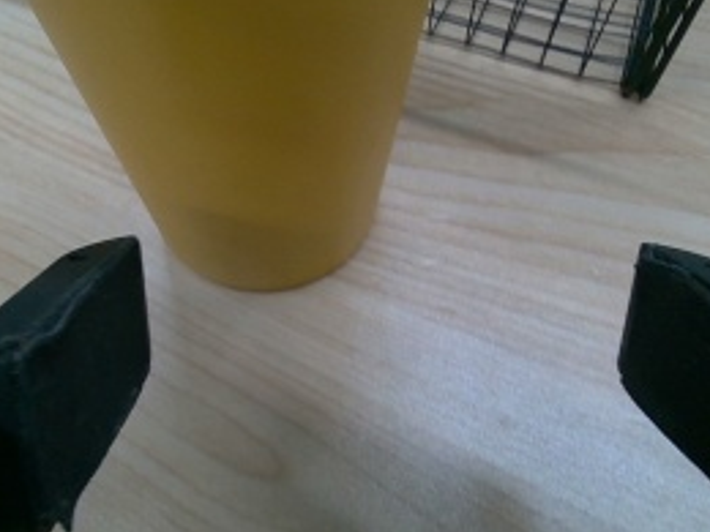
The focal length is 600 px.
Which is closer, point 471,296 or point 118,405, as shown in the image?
point 118,405

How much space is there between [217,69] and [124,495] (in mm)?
89

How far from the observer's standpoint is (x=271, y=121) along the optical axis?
0.319 ft

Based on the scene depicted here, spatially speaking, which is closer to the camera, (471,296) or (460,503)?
(460,503)

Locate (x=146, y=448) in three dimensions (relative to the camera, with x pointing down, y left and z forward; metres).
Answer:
(0.040, 0.045, 0.128)

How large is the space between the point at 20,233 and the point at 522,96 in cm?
15.5

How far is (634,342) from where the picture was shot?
9.0cm

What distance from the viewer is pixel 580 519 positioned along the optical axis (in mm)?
123

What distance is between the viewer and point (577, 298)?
0.15 metres

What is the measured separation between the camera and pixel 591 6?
0.720ft

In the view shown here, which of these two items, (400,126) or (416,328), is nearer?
(416,328)

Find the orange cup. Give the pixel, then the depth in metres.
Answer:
[236, 88], 0.089 metres

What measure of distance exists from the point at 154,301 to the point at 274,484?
0.06m

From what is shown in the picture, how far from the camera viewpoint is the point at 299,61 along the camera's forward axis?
0.09 meters

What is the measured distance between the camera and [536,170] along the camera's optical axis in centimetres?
17.4

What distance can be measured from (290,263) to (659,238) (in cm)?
10.0

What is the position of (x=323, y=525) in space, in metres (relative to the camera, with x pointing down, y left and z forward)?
(0.052, 0.006, 0.121)

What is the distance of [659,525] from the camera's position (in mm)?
123
